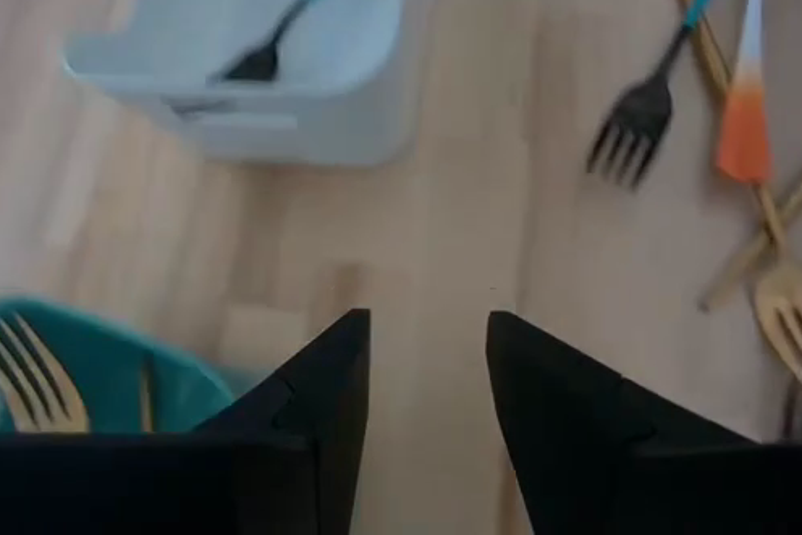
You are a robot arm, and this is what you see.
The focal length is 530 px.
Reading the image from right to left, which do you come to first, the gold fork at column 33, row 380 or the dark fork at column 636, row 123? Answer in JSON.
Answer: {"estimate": "the dark fork"}
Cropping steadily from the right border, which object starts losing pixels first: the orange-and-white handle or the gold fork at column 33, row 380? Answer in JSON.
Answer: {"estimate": "the orange-and-white handle"}
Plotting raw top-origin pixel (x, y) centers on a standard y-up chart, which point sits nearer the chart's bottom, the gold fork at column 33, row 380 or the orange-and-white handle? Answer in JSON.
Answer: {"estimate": "the orange-and-white handle"}
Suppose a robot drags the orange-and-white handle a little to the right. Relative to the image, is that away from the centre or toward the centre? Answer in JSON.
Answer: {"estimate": "away from the centre"}
